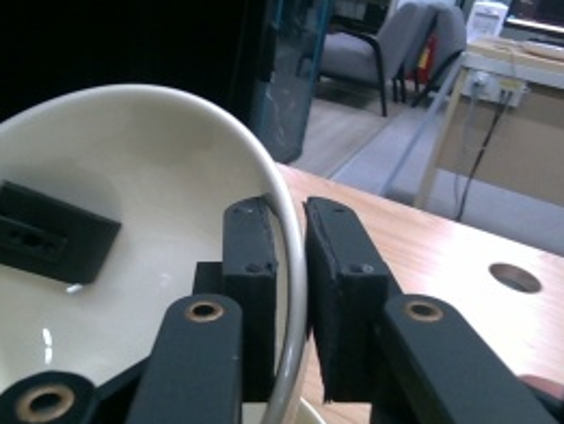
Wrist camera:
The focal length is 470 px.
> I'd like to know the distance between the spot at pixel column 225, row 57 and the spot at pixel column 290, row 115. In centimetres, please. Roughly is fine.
I get 60 centimetres.
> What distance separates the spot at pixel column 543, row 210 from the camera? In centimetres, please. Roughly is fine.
240 centimetres or so.
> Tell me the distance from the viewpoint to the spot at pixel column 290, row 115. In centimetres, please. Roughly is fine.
Close to 202 centimetres.
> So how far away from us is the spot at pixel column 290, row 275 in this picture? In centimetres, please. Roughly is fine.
That's 9 centimetres.
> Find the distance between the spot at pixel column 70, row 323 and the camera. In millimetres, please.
Approximately 160 millimetres.
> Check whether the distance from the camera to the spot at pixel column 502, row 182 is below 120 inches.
yes
